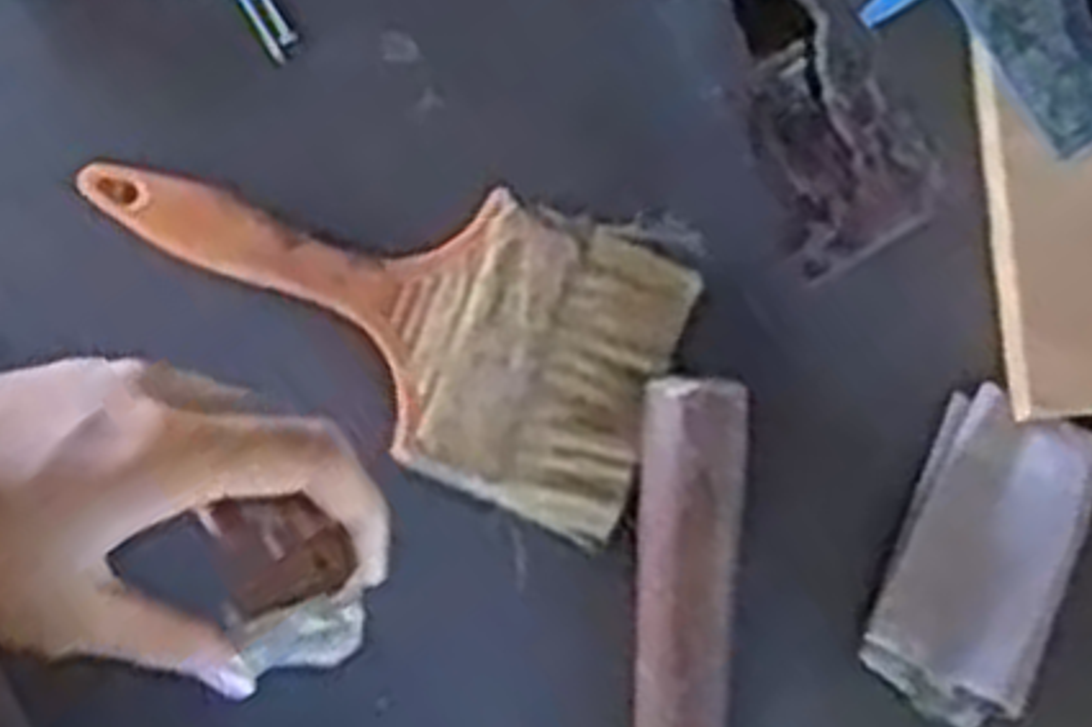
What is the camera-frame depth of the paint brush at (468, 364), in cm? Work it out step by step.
Opposite edges: (73, 176), (640, 431)
True size across the view ≈ 19.3 cm
Size in pixels = sqrt((640 - 73)^2 + (431 - 176)^2) = 622 px
Focal length ≈ 1920 px
Depth = focal length * true size / size in pixels = 1920 * 19.3 / 622 = 59.6 cm
